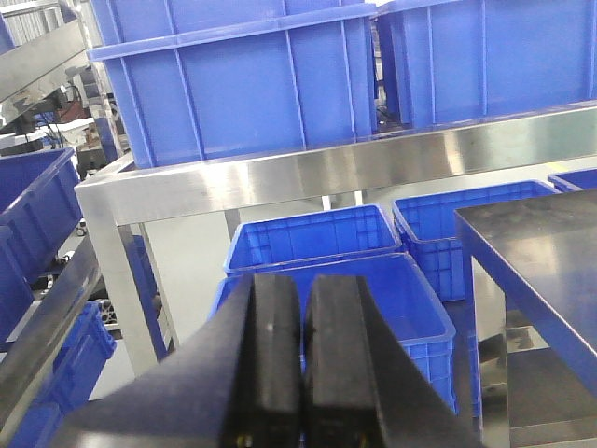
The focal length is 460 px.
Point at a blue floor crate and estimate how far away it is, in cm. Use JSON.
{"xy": [313, 238], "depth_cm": 134.3}
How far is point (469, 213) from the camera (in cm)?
55.5
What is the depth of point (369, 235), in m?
1.35
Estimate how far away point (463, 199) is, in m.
1.32
